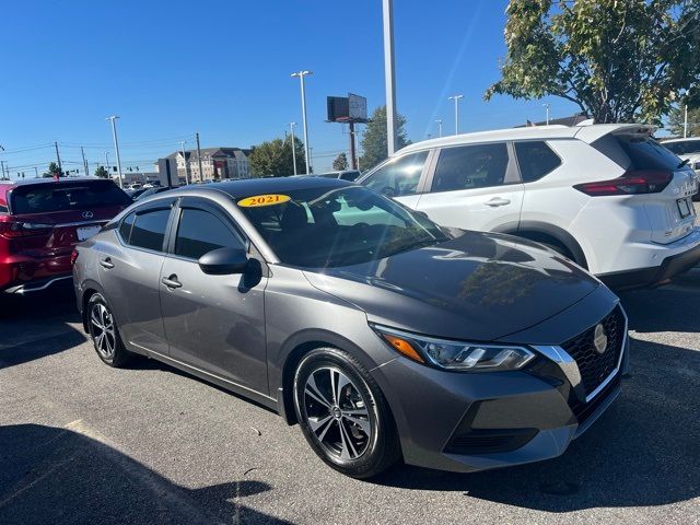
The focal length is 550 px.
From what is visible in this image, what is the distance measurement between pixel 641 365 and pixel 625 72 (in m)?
6.46

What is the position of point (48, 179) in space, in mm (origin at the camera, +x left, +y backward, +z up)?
(3868, -7035, 1060)

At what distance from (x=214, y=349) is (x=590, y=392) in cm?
226

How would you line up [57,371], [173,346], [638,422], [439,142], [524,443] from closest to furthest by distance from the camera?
[524,443] < [638,422] < [173,346] < [57,371] < [439,142]

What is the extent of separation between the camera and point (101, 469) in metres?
3.21

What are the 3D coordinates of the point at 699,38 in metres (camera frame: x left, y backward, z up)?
(-5.07, -7.95, 3.24)

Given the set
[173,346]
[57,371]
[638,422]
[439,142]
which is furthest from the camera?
[439,142]

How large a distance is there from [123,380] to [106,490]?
1.77 m

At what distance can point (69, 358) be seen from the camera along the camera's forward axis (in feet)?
17.4

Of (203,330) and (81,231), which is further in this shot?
(81,231)

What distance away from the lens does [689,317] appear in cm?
510

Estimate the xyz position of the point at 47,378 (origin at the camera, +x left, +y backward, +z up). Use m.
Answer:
(2.64, -4.79, -1.02)

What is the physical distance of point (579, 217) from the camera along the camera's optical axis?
470 cm

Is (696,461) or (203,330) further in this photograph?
(203,330)

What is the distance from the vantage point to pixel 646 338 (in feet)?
15.2

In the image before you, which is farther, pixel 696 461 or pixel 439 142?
pixel 439 142

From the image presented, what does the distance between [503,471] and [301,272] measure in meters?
1.53

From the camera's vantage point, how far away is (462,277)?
3.07 meters

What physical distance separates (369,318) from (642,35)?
26.1ft

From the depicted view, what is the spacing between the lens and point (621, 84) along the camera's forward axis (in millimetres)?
8875

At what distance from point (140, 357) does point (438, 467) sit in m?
3.43

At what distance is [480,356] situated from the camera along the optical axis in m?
2.50

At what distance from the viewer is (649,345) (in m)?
4.45
